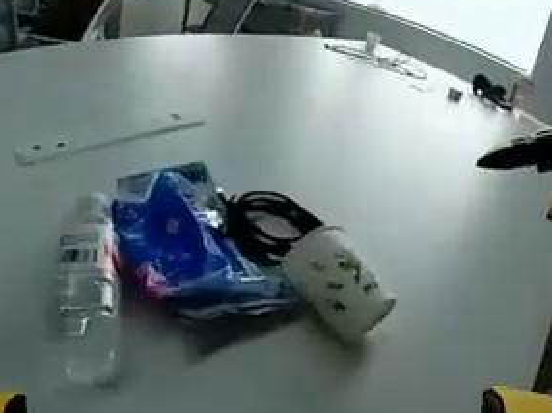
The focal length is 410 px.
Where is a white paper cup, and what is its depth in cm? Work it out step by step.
Pixel: (323, 265)
Edges: (302, 237), (371, 328)
Size in the image = √((371 − 302)² + (328 − 237)²) = 114 px
True size ≈ 9.3 cm
Distance from the camera = focal length × true size / size in the image = 410 × 9.3 / 114 = 33.4 cm
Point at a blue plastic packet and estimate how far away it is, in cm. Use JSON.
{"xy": [176, 249], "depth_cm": 33.6}
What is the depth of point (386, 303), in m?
0.307
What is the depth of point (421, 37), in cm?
222.3
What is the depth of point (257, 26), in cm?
263.1
